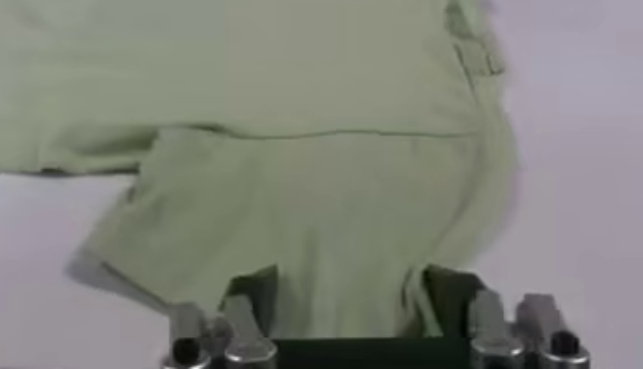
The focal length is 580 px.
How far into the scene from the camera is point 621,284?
249 millimetres

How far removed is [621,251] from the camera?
0.266m

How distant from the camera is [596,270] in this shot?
0.837ft

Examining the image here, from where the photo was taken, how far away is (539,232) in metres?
0.274

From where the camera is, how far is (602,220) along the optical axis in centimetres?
28.2

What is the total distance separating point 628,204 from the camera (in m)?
0.292

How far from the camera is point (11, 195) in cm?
28.6
